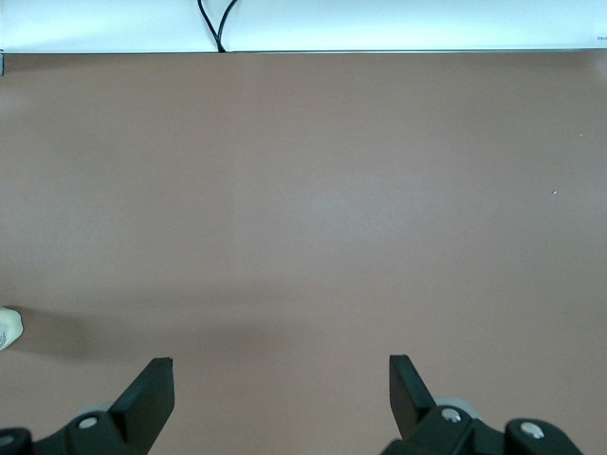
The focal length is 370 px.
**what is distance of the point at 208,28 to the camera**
Roughly 25.6 inches

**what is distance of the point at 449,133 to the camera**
Roughly 26.1 inches

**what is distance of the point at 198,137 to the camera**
Roughly 25.6 inches

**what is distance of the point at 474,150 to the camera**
Roughly 26.1 inches

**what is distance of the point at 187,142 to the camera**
Roughly 25.6 inches

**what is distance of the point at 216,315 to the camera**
Roughly 25.2 inches

